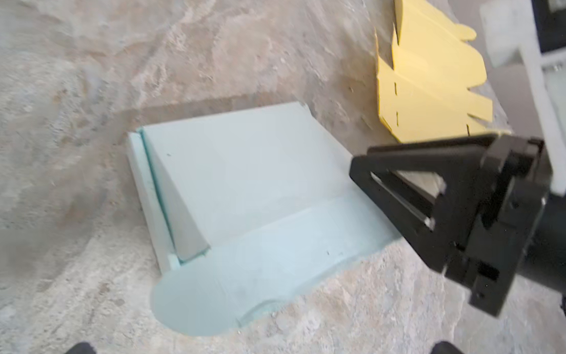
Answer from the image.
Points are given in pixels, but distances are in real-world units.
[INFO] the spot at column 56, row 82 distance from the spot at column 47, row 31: 43 mm
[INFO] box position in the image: column 254, row 177
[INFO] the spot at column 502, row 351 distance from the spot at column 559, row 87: 359 mm
